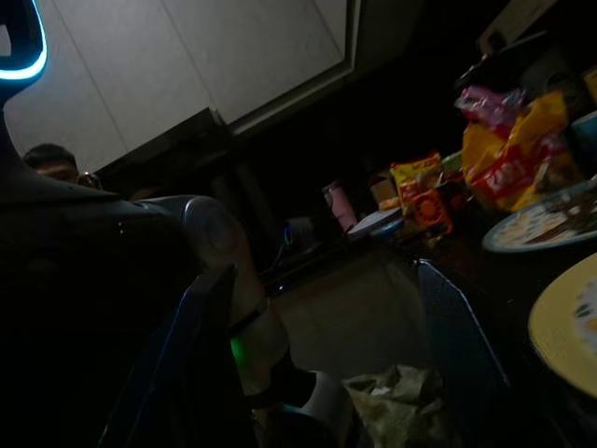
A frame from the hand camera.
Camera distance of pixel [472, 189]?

63.6 centimetres

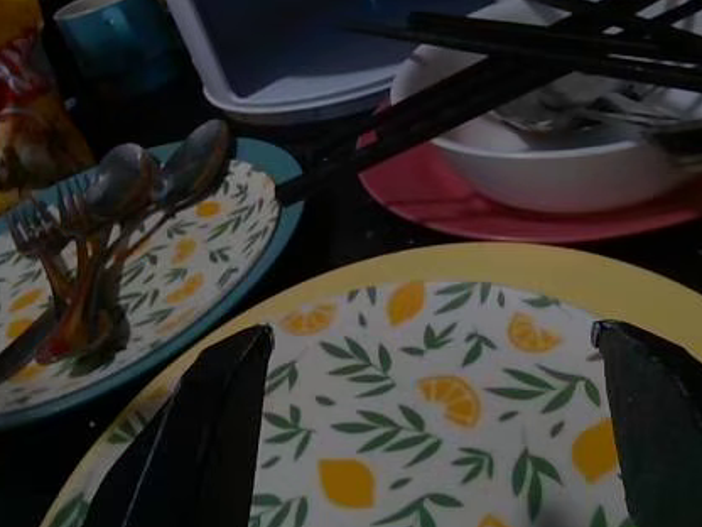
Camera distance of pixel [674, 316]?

18.8 centimetres

